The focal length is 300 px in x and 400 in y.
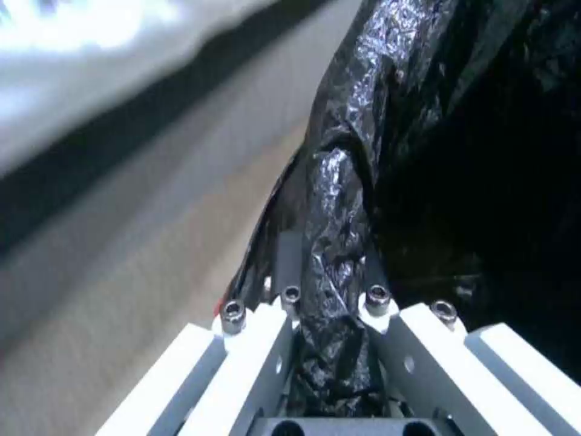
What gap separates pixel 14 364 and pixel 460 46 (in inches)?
21.42

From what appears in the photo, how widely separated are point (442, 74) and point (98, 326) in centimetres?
47.6

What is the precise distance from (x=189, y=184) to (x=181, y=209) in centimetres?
3.9

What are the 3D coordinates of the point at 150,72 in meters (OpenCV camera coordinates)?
(-0.122, -0.097, 0.256)

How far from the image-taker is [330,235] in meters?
0.101

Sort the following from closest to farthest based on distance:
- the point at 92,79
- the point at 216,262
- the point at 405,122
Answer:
1. the point at 405,122
2. the point at 92,79
3. the point at 216,262

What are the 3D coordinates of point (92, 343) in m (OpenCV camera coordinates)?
(-0.276, 0.128, 0.409)

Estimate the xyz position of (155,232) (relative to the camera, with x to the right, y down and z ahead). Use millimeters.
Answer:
(-231, 14, 502)

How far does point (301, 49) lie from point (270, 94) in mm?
86

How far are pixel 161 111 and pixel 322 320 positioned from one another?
30.5 cm

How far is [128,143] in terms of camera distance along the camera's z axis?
1.045ft

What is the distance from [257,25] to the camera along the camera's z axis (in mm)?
388

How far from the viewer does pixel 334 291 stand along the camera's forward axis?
96mm

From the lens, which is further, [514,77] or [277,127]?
[277,127]

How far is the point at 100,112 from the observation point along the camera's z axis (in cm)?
24.7

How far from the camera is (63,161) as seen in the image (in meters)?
0.257

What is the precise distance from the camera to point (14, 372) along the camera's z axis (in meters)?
0.380

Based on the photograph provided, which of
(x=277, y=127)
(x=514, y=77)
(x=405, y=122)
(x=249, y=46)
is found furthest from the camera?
(x=277, y=127)

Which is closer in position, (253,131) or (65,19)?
(65,19)

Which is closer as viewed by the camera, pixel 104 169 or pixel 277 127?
pixel 104 169

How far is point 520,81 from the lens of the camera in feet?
0.535

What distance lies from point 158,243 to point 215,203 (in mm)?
115

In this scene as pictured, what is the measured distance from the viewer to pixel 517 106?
17.0 cm
